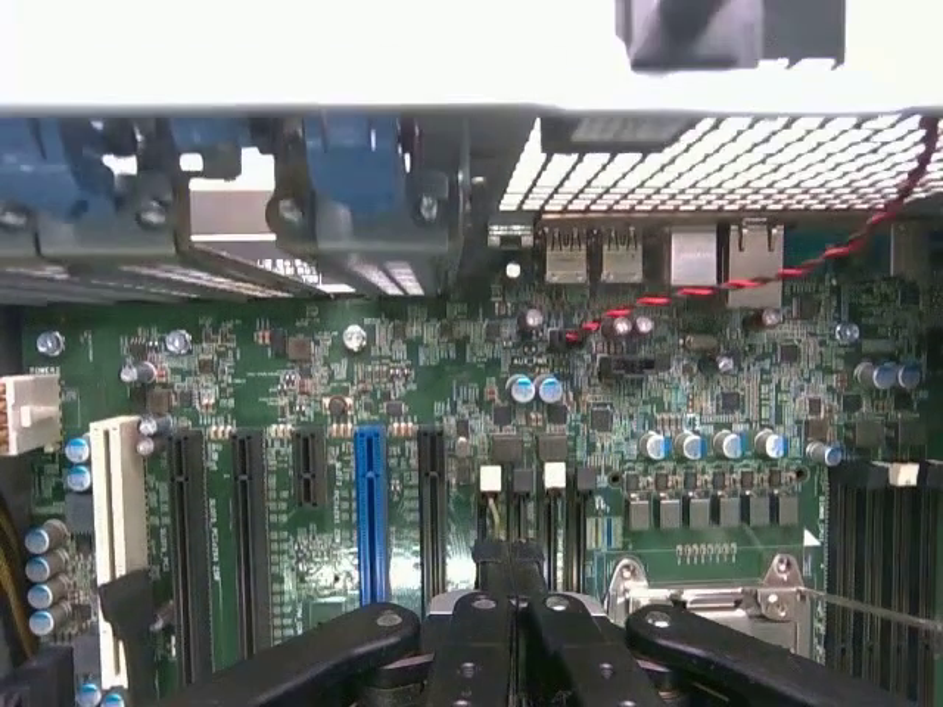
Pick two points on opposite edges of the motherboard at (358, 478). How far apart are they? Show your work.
Real span ≈ 31.3 cm
Edges: (32, 506), (931, 430)
Span in the image = √((931 − 32)² + (506 − 430)²) = 902 px
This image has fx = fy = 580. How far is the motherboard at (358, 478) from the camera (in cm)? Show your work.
Distance from the camera = focal length × real span ÷ span in the image = 580 × 31.3 ÷ 902 = 20.1 cm
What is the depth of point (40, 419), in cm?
17.9
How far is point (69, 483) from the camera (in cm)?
18.6
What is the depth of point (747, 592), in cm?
20.2
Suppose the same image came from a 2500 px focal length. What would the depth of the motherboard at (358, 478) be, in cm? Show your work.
Distance from the camera = focal length × real span ÷ span in the image = 2500 × 31.3 ÷ 902 = 86.8 cm
